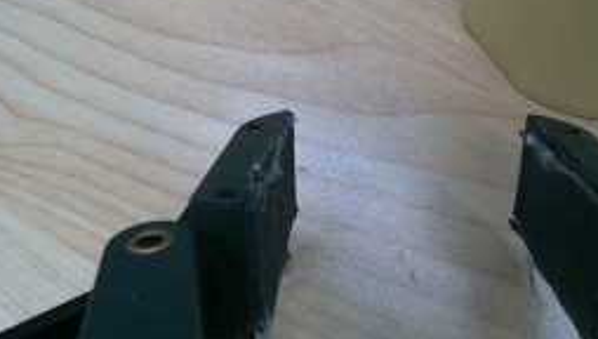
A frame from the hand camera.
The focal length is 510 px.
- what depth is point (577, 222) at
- 7.7 cm
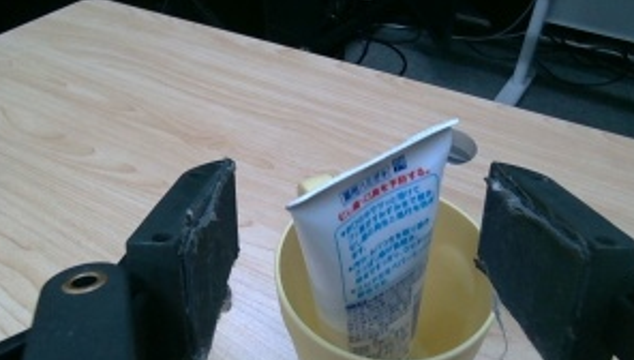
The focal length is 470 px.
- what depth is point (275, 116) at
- 42.4 cm
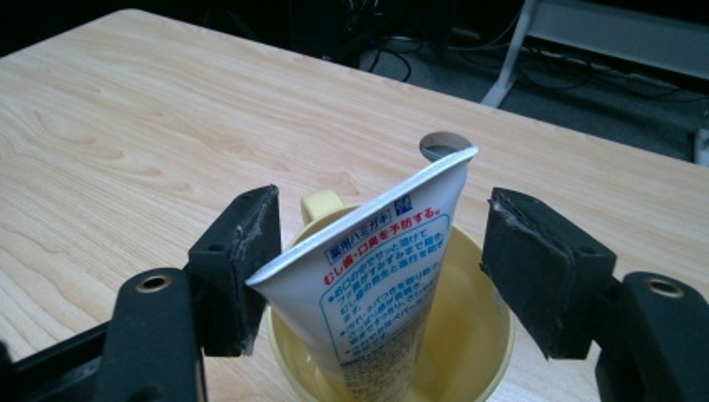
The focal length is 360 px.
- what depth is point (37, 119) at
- 36.7 cm
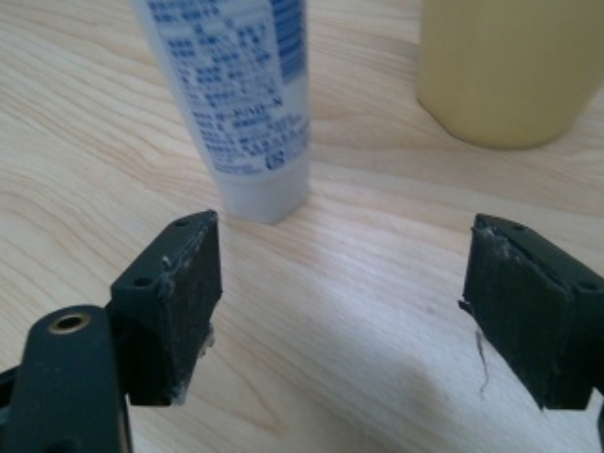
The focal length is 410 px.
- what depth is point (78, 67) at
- 23.4 cm
